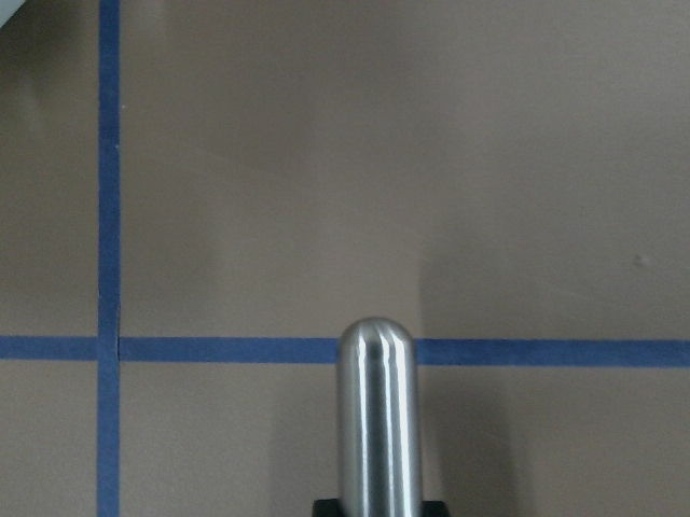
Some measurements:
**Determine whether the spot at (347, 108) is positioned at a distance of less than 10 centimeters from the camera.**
No.

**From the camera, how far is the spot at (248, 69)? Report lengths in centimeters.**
20.6 centimeters.

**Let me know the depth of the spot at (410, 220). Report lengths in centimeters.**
19.3 centimeters.

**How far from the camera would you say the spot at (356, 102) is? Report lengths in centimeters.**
19.9 centimeters.

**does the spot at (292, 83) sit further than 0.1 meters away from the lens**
Yes.

